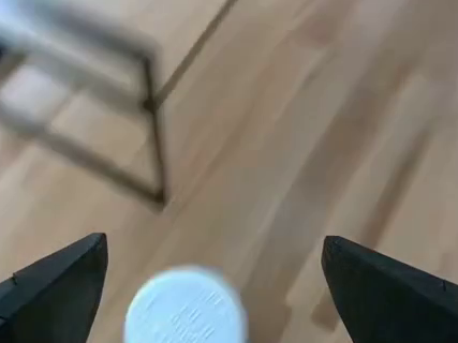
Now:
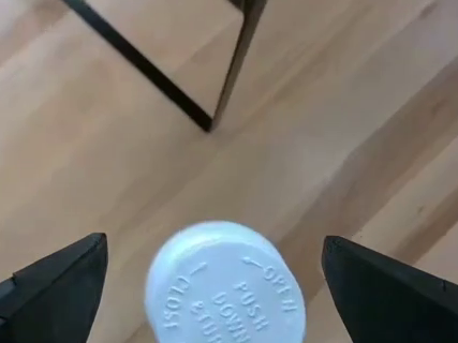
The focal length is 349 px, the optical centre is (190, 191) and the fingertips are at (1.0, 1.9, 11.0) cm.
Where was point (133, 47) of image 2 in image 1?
[90, 155]
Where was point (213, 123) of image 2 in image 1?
[165, 202]
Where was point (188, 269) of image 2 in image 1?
[148, 300]
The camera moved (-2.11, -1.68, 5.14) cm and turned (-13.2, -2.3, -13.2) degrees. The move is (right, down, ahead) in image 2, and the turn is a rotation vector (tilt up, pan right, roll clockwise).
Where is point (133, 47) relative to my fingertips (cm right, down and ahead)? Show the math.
Same point in image 1: (90, 155)
Lens distortion: small
Corrected for the turn = (90, 155) rotated by (13.2, 2.3, 13.2) degrees = (120, 50)
Disparity in x = 120 - 133 = -13 px
Pixels from centre = 120 - 190 = -70 px
Depth = (focal length * move right - pixels from centre * move ahead) / disparity = (349 * (-2.11) - (-70) * 5.14) / (-13) = (-736.39 - (-359.8)) / (-13) = -376.59 / (-13) = 29.0 cm
Right of the camera = (x - centre x) * depth / focal length = (133 - 190) * 29.0 / 349 = -4.7 cm
Down from the camera = (y - centre y) * depth / focal length = (47 - 191) * 29.0 / 349 = -12.0 cm
Offset = (right, down, depth) - fingertips = (-4.7, -12.0, 29.0) - (1.0, 1.9, 11.0) = (-5.7, -13.9, 18.0) cm
Would closing now pinch that exact spot? no
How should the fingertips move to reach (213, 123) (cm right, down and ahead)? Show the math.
Same point in image 1: (165, 202)
Lens distortion: small
Corrected for the turn = (165, 202) rotated by (13.2, 2.3, 13.2) degrees = (186, 117)
Disparity in x = 186 - 213 = -27 px
Pixels from centre = 186 - 190 = -4 px
Depth = (focal length * move right - pixels from centre * move ahead) / disparity = (349 * (-2.11) - (-4) * 5.14) / (-27) = (-736.39 - (-20.56)) / (-27) = -715.83 / (-27) = 26.5 cm
Right of the camera = (x - centre x) * depth / focal length = (213 - 190) * 26.5 / 349 = 1.7 cm
Down from the camera = (y - centre y) * depth / focal length = (123 - 191) * 26.5 / 349 = -5.2 cm
Offset = (right, down, depth) - fingertips = (1.7, -5.2, 26.5) - (1.0, 1.9, 11.0) = (0.7, -7.1, 15.5) cm
Would closing now pinch that exact spot? no
